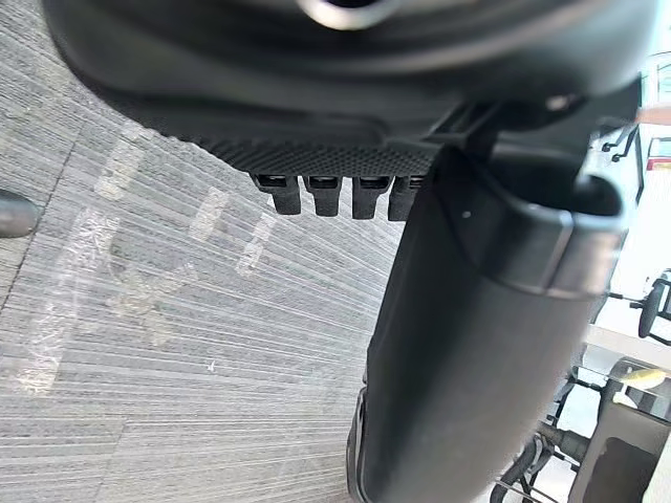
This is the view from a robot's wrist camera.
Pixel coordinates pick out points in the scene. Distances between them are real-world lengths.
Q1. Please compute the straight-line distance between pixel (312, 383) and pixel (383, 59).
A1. 96.8 centimetres

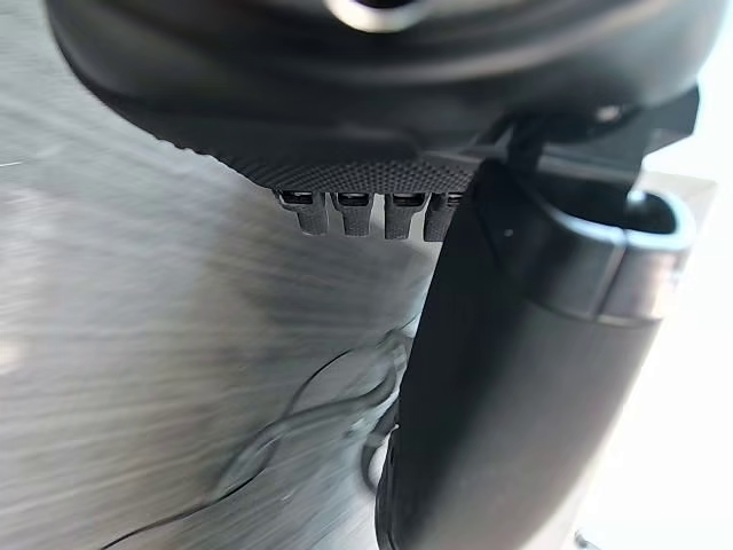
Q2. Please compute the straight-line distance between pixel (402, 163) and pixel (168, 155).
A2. 71.6 centimetres

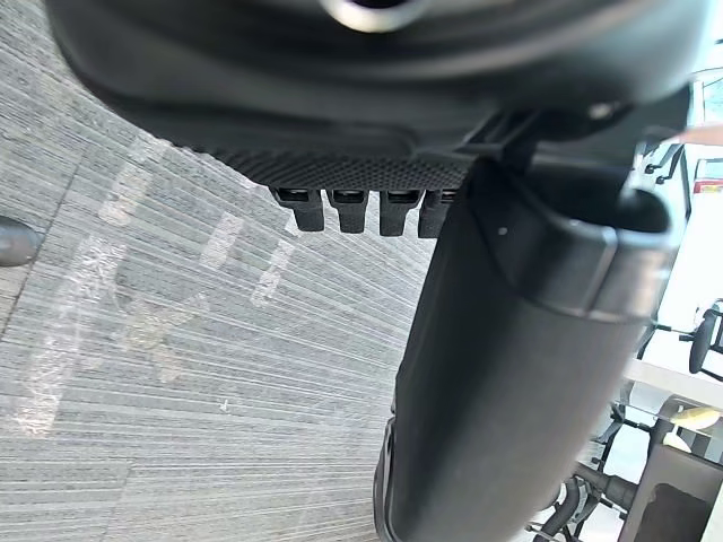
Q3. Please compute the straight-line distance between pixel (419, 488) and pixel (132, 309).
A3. 66.0 centimetres

